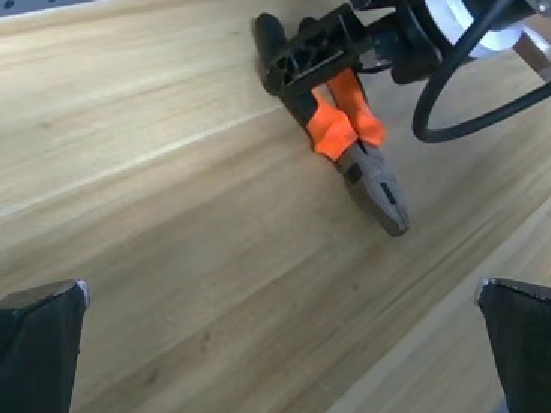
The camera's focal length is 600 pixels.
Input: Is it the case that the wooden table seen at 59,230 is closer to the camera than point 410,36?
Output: Yes
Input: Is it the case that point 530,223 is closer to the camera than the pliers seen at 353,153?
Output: No
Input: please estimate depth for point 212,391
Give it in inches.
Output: 9.6 inches
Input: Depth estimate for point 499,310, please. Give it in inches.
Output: 4.1 inches
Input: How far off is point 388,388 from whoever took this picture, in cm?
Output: 28.1 centimetres
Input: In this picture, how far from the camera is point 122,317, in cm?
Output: 24.2 centimetres
